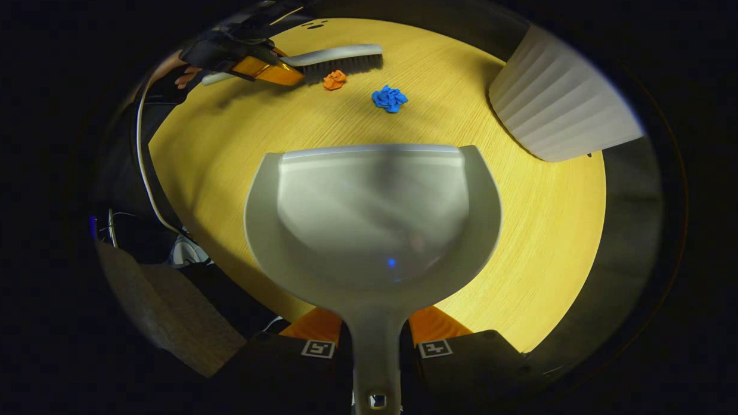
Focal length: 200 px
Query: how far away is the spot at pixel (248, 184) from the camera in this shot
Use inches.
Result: 8.3 in
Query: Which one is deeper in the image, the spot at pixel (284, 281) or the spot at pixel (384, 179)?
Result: the spot at pixel (384, 179)
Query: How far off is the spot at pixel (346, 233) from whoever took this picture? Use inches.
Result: 6.5 in
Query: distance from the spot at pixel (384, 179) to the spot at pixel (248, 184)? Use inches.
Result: 6.9 in
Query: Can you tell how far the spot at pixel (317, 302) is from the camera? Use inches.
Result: 4.2 in
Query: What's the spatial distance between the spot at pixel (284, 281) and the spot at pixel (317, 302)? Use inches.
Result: 1.2 in
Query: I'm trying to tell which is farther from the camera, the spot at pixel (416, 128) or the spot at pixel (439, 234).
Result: the spot at pixel (416, 128)
